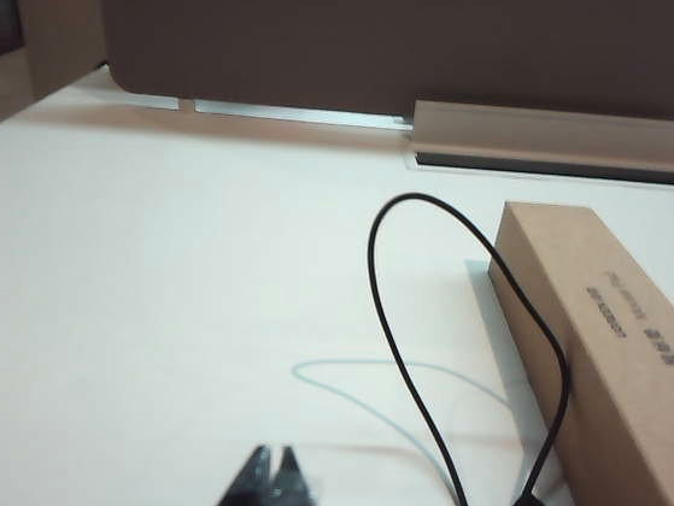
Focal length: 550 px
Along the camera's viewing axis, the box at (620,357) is two hundred seventy-one millimetres out.
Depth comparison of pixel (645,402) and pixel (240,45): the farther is pixel (240,45).
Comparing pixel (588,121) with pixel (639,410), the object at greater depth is pixel (588,121).
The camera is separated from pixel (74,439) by two hundred eighty-three millimetres.
